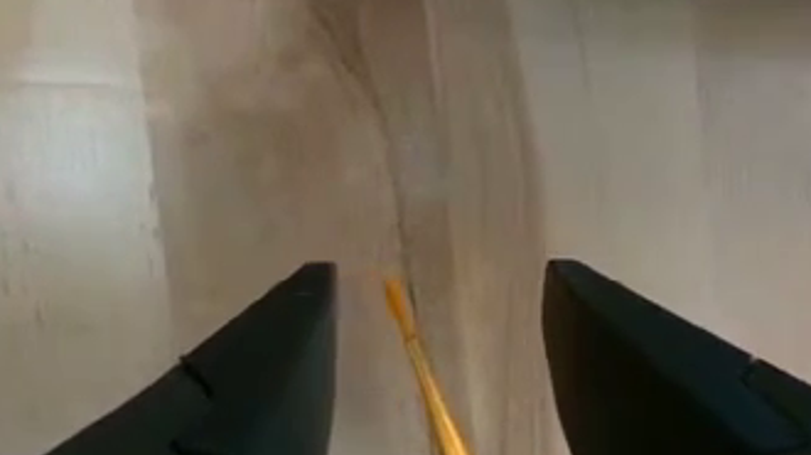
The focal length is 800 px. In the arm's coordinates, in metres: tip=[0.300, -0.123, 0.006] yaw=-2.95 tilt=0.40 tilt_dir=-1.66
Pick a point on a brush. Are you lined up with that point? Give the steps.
Brush: pixel (436, 407)
Where the gripper would land: (437, 286)
Gap right in the image ≈ 0.000 m
Gap up in the image ≈ -0.018 m
Image right, in the arm's axes = (cos(yaw), sin(yaw)) = (cos(-2.95), sin(-2.95)) = (-0.982, -0.190)
Image up, in the arm's axes = (-sin(yaw), cos(yaw)) = (0.190, -0.982)
Move = gap right × image right + gap up × image up = 0.000 × (-0.982, -0.190) + (-0.018) × (0.190, -0.982) = (-0.003, 0.018) m
New position = tip + move = (0.300, -0.123) + (-0.003, 0.018) = (0.297, -0.105) m
Length of the move = √((-0.003)² + 0.018²) = 0.018 m
Lined up (within 0.02 m)? 0.018 < 0.02, so yes
